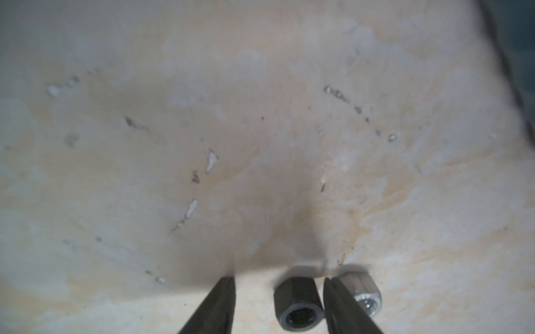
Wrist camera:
To hold on to the silver nut at pixel (366, 294) for as long as possible while panning, which way should the camera go, left or right? Answer: right
In the camera's view, shifting the gripper which way, right or left, would narrow the sideways gap to the silver nut at pixel (366, 294)? Answer: right
